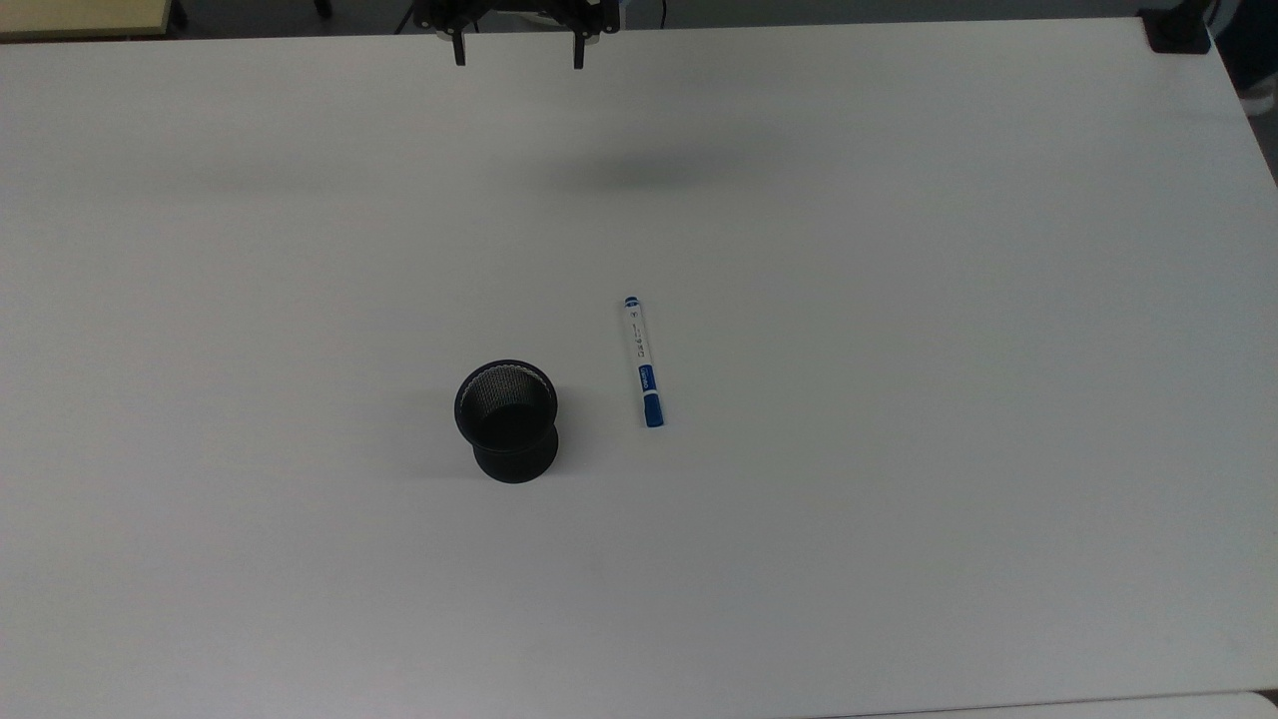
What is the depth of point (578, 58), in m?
0.705
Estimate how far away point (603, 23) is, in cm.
66.7
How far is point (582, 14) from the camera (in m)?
0.676
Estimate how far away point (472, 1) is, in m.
0.636
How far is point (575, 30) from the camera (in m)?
0.673
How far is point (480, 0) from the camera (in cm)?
63.3
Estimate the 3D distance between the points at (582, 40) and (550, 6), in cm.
5.4
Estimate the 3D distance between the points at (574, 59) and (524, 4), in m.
0.069
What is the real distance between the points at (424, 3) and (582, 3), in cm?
11.7
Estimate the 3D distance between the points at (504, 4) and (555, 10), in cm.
3.7
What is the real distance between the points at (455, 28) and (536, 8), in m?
0.064
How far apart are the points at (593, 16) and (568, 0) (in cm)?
2.4
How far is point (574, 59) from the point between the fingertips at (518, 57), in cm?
4.7
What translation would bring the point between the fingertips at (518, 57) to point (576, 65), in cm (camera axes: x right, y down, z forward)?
4.7, 0.8, -0.4
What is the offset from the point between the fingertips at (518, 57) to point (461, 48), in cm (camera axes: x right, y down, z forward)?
-4.1, 0.2, -2.6
